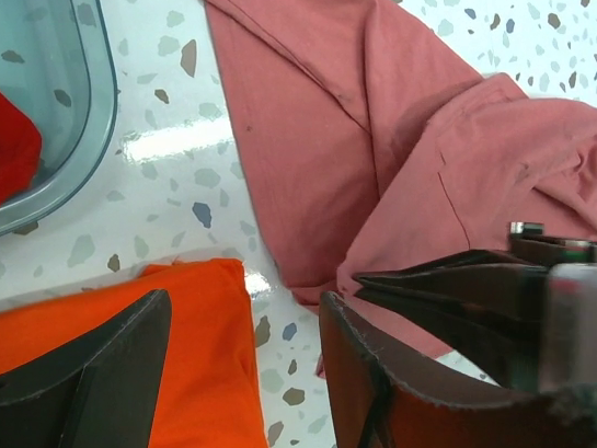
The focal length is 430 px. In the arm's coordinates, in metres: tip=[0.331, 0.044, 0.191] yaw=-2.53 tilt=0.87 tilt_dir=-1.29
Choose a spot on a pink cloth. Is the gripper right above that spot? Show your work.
Pink cloth: pixel (389, 159)
Going straight down, the gripper lands at: (165, 252)
Error right in the image ≈ 0.194 m
Error up in the image ≈ 0.076 m
Image right, in the arm's axes = (cos(yaw), sin(yaw)) = (cos(-2.53), sin(-2.53)) = (-0.819, -0.574)
Image up, in the arm's axes = (-sin(yaw), cos(yaw)) = (0.574, -0.819)
Move = error right × image right + error up × image up = 0.194 × (-0.819, -0.574) + 0.076 × (0.574, -0.819) = (-0.115, -0.174) m
Target = tip + move = (0.331, 0.044) + (-0.115, -0.174) = (0.216, -0.130) m
Length of the move = √((-0.115)² + (-0.174)²) = 0.209 m
Lined up (within 0.02 m)? 0.209 ≥ 0.02, so no
